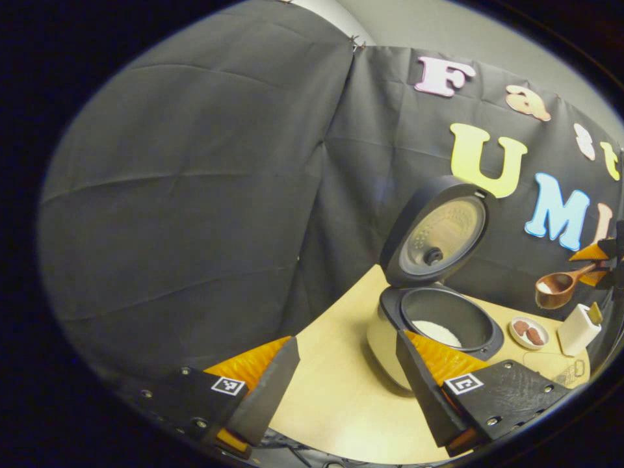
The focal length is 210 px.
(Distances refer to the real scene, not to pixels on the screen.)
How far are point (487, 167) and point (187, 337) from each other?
137.6 centimetres

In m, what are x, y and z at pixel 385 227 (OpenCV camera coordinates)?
(0.311, -0.034, 0.839)

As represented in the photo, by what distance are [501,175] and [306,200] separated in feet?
2.727

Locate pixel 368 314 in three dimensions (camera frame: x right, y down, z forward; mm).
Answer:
(154, 259, 532)

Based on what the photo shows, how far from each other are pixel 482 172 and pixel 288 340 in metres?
0.883

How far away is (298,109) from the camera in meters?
0.694

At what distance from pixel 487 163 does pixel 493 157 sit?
47 mm

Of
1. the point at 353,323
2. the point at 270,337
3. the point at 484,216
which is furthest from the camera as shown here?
the point at 270,337

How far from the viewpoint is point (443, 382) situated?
0.055 meters

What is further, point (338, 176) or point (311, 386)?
point (338, 176)

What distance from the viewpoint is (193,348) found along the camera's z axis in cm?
60.1

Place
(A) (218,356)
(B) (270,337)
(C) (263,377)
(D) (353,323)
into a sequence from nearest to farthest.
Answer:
(C) (263,377)
(D) (353,323)
(A) (218,356)
(B) (270,337)

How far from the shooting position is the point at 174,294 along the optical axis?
54.9cm

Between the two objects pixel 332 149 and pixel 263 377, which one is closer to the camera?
pixel 263 377

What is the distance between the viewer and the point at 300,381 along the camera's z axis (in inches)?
11.54

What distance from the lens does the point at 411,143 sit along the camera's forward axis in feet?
2.349

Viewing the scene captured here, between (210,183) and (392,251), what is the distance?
1.827ft

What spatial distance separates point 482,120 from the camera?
1.686 feet

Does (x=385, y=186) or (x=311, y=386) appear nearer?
(x=311, y=386)

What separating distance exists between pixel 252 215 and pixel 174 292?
1.349 ft

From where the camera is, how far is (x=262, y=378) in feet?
0.261

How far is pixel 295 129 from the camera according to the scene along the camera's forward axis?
0.724 meters

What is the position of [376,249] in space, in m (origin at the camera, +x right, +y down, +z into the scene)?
(0.283, 0.077, 0.889)
